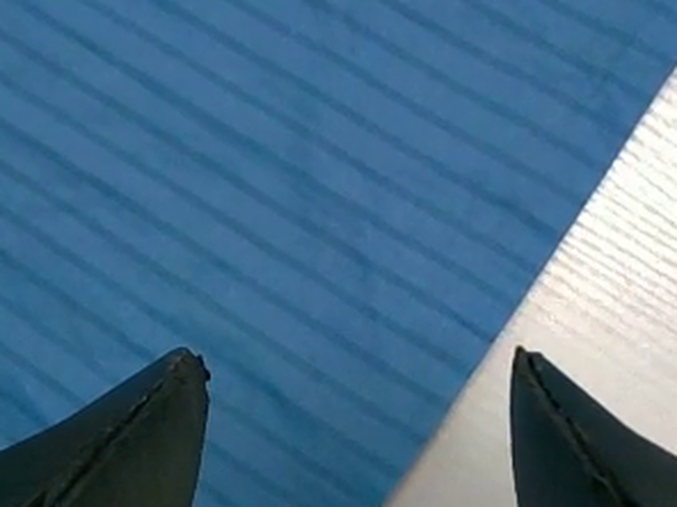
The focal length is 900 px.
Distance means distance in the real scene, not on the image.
Distance of point x=405, y=357 relative to point x=90, y=263? A rough figure will do. 10 centimetres
How far does point x=657, y=316 lie from the point of view of this shot? A rough figure will do. 25 centimetres
From where this photo was taken, how far away is point x=643, y=138? A rough figure will do. 25 centimetres
how far away is point x=40, y=357 from the camera in this shot
A rough figure will do. 28 centimetres
Camera-to-point x=163, y=407 range? A rough figure will do. 12 centimetres
